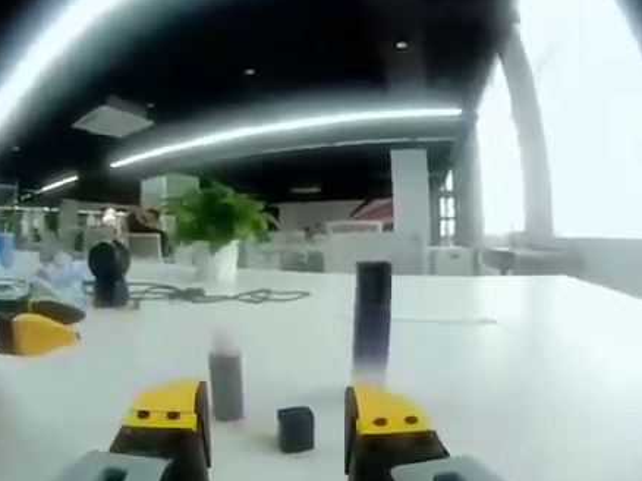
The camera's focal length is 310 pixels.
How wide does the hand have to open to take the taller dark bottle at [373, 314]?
3.1 centimeters, roughly.

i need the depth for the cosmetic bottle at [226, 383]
Depth: 21.8 centimeters.

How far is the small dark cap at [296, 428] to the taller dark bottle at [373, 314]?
~11.4 centimeters

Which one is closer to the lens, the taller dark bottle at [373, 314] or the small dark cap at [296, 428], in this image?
The small dark cap is the nearer one.

